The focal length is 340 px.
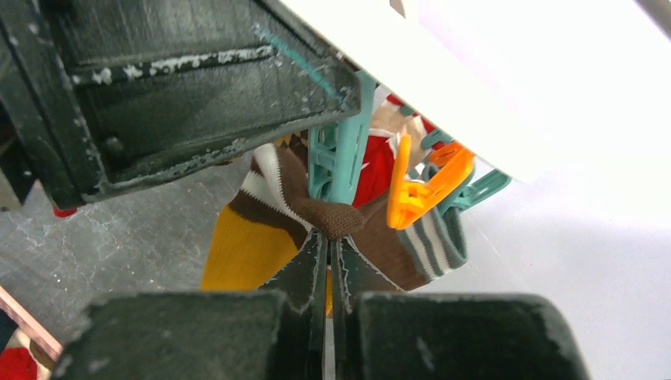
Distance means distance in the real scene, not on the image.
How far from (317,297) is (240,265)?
118mm

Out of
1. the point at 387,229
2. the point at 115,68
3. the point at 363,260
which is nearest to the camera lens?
the point at 115,68

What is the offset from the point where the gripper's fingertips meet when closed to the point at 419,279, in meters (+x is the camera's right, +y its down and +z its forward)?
(0.065, 0.049, 0.103)

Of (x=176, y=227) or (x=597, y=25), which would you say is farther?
(x=176, y=227)

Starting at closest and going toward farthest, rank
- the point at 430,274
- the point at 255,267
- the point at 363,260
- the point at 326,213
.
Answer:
the point at 363,260 < the point at 326,213 < the point at 255,267 < the point at 430,274

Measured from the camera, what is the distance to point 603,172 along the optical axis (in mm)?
447

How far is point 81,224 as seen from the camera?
45.0cm

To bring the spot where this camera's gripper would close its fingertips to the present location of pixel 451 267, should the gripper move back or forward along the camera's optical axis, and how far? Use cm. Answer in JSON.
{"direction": "forward", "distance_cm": 7.1}

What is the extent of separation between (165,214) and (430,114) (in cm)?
50.4

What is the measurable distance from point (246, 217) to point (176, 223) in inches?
15.62

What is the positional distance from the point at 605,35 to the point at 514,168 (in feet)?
1.323

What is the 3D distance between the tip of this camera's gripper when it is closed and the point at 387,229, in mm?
130

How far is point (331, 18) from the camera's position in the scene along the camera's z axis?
0.093 meters

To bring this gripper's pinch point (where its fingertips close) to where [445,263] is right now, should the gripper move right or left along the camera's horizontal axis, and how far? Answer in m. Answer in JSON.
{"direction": "right", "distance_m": 0.075}

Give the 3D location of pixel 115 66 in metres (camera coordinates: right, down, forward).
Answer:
(-0.046, -0.027, 0.072)

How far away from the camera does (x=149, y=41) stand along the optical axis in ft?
0.245

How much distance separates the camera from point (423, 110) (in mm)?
110

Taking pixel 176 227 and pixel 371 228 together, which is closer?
pixel 371 228

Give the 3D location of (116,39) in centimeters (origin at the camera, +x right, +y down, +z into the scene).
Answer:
(-4.6, -3.2, 7.1)

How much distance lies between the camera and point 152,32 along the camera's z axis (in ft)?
0.245

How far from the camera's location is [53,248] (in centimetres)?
42.1

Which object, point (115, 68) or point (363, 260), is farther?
point (363, 260)

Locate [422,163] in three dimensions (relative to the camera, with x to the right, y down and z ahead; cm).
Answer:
(8.7, -2.7, 33.6)

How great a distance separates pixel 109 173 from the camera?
2.80 inches

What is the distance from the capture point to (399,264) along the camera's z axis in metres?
0.264

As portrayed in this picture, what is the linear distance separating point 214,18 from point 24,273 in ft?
1.562
